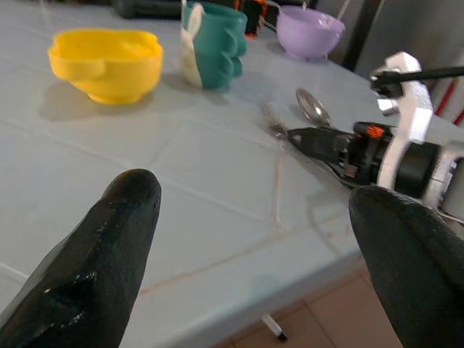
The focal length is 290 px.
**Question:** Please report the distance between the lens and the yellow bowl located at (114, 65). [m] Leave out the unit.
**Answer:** 0.273

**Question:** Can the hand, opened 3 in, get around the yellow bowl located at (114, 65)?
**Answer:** No.

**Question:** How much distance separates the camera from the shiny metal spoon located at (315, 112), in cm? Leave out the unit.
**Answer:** 37.7

